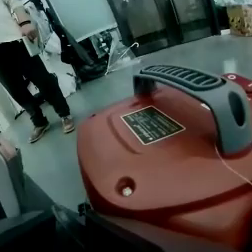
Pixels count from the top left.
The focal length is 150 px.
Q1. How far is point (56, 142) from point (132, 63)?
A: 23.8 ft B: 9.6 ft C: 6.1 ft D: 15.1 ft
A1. C

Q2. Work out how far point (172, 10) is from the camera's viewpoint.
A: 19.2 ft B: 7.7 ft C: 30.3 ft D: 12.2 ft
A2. B

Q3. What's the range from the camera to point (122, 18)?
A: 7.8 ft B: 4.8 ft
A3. A

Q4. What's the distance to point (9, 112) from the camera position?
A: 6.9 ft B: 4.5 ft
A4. A

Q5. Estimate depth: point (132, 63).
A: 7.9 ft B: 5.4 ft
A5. A

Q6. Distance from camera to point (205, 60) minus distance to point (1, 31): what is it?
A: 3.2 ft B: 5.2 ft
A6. A

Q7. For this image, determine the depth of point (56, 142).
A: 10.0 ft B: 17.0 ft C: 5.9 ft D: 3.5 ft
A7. D

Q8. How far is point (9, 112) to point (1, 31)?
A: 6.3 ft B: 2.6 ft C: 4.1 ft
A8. A

